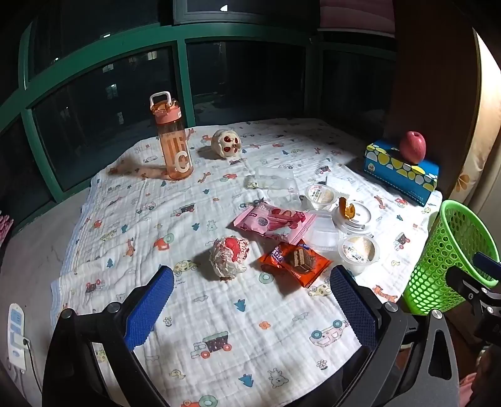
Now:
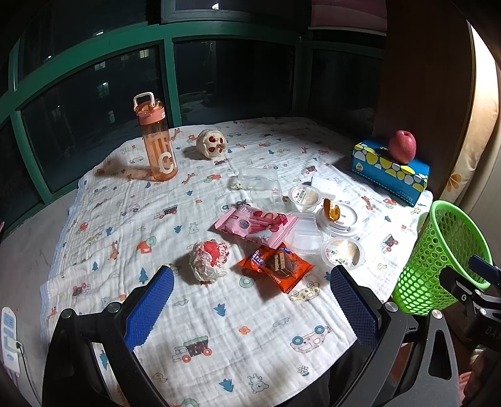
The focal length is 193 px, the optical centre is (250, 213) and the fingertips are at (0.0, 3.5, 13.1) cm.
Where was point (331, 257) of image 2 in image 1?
[348, 253]
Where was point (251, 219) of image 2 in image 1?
[269, 217]
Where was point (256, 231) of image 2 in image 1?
[275, 228]
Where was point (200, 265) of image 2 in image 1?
[221, 261]
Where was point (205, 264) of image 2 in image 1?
[226, 260]
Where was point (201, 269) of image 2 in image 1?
[222, 265]
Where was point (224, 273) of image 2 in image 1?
[244, 269]
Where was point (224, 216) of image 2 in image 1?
[242, 214]
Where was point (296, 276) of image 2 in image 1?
[315, 272]
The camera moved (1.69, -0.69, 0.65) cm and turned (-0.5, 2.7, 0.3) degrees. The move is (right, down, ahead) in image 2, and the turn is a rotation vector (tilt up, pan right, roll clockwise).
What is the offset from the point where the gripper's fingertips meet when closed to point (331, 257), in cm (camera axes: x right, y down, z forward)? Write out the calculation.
Same point in image 1: (348, 253)
Lens distortion: too large to triangulate
Depth by eye ≈ 25.9 cm
Right of the camera ≈ 11.9 cm
Down from the camera ≈ 6.4 cm
Offset = (right, down, depth) − fingertips = (11.9, 6.4, 25.9) − (0.0, 3.5, 13.1) = (11.9, 2.9, 12.8) cm
Would the fingertips close on that exact spot? no
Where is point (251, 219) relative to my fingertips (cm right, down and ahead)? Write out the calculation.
Same point in image 1: (269, 217)
Lens distortion: small
With the camera's turn undone = (269, 217) rotated by (0.5, -2.7, -0.3) degrees = (260, 215)
Parallax in x = 260 − 251 = 9 px, too small to triangulate
Depth by eye ≈ 33.7 cm
Right of the camera = (x − centre x) × depth / focal length = (251 − 250) × 33.7 / 193 = 0.2 cm
Down from the camera = (y − centre y) × depth / focal length = (219 − 213) × 33.7 / 193 = 1.0 cm
Offset = (right, down, depth) − fingertips = (0.2, 1.0, 33.7) − (0.0, 3.5, 13.1) = (0.2, -2.5, 20.6) cm
Would the fingertips close on that exact spot? no
